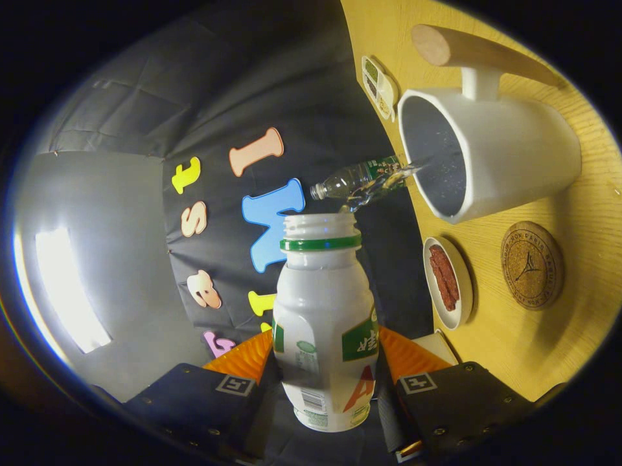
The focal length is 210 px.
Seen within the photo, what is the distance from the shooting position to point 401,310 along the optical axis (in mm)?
681

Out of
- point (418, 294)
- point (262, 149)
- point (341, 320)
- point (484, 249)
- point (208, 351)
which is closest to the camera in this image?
point (341, 320)

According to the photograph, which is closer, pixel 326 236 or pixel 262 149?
pixel 326 236

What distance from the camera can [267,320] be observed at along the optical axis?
87.3cm

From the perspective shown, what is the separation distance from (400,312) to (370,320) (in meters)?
0.72

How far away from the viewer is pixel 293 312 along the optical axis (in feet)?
0.28

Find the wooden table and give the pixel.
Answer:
[589, 246]

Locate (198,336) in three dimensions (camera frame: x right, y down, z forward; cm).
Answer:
(-73.0, 73.2, 105.0)

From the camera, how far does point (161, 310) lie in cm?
114.9

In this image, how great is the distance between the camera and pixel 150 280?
1.16 meters

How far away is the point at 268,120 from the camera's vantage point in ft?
2.62

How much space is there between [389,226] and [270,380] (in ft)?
2.29

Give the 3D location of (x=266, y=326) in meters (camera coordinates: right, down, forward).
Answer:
(-0.213, 0.488, 0.876)

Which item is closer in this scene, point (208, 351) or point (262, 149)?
point (262, 149)

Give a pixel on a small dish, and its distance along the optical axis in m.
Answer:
(448,281), 0.266 m

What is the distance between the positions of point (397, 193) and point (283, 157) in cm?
47.2

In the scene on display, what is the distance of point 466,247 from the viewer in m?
0.23

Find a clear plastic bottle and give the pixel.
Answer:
[363, 181]

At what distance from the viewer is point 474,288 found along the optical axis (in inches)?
8.44

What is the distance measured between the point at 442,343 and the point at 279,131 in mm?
995

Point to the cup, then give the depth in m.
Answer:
(486, 155), 0.043 m

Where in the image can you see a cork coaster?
[531,264]
